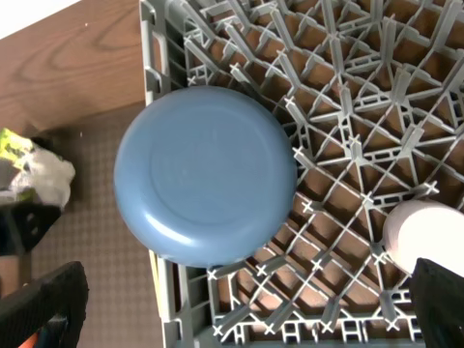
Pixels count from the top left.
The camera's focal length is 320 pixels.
Query: how far left or right do the fingers have to go to be in line with the blue plate located at (206, 169)
Use centimeters.
Result: 4.5 to the left
Query: What advance is still needed to bring the fingertips level with the blue plate located at (206, 169) in centimeters? Leave out the unit.
Result: 20.4
